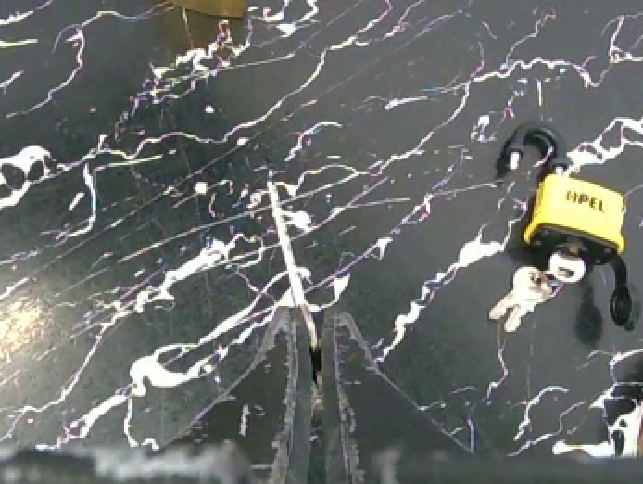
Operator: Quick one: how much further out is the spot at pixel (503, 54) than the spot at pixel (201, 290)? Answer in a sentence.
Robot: The spot at pixel (503, 54) sits deeper in the scene than the spot at pixel (201, 290), by 8.3 centimetres.
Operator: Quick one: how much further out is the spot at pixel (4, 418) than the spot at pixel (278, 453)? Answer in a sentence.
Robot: The spot at pixel (4, 418) sits deeper in the scene than the spot at pixel (278, 453), by 25.8 centimetres.
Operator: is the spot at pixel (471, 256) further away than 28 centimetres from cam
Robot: Yes
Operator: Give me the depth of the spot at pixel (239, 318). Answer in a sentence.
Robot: Relative to the camera, the spot at pixel (239, 318) sits at a depth of 37.1 centimetres.
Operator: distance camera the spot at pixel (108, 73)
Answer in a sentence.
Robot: The range from the camera to the spot at pixel (108, 73) is 40.9 centimetres.
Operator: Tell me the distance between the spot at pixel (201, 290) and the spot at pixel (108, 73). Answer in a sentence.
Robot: A string stretched from the spot at pixel (201, 290) to the spot at pixel (108, 73) would measure 13.8 centimetres.
